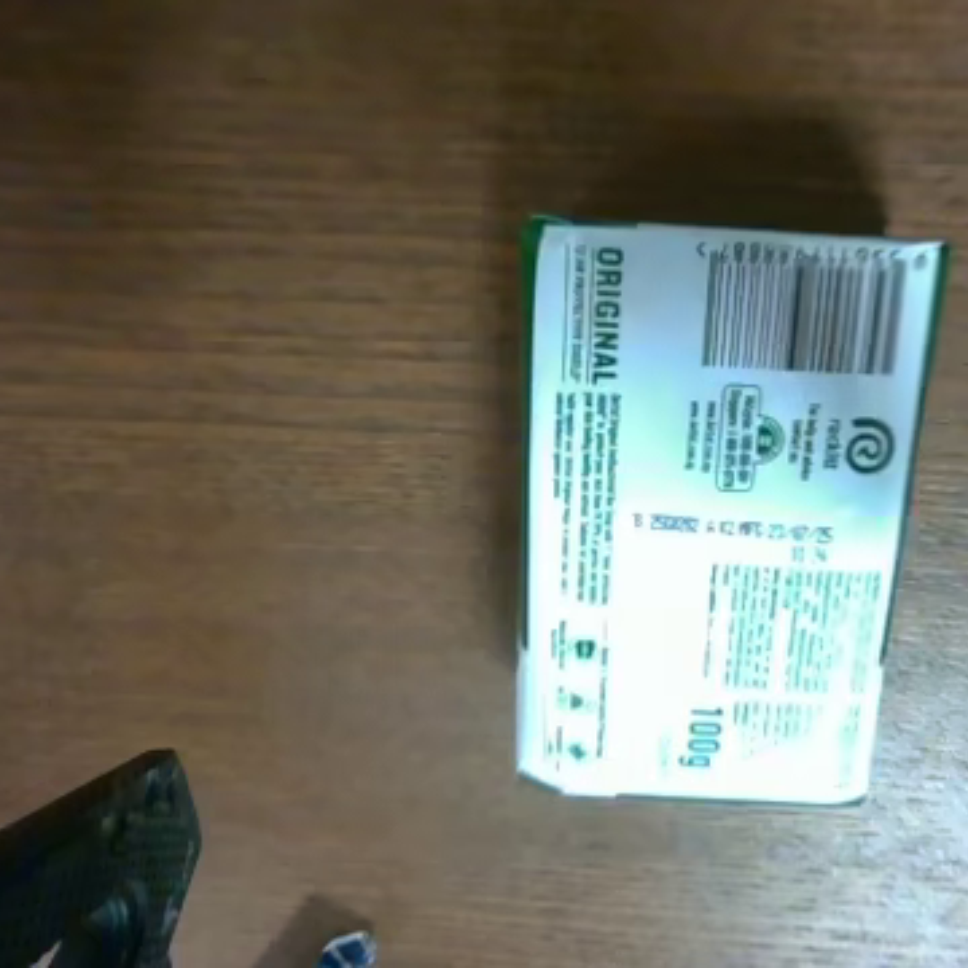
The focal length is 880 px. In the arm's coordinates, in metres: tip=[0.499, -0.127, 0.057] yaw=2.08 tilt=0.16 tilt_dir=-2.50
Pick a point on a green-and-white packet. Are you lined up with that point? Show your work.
Green-and-white packet: pixel (727, 512)
Where the gripper would land: (616, 649)
Gap right in the picture ≈ 0.016 m
Gap up in the picture ≈ 0.022 m
Picture right, in the arm's axes = (cos(yaw), sin(yaw)) = (cos(2.08), sin(2.08)) = (-0.487, 0.873)
Picture up, in the arm's axes = (-sin(yaw), cos(yaw)) = (-0.873, -0.487)
Move = gap right · picture right + gap up · picture up = 0.016 · (-0.487, 0.873) + 0.022 · (-0.873, -0.487) = (-0.027, 0.003) m
Goal = tip + move = (0.499, -0.127) + (-0.027, 0.003) = (0.472, -0.124) m
Length of the move = √((-0.027)² + 0.003²) = 0.027 m
Lined up (within 0.02 m)? 0.027 ≥ 0.02, so no
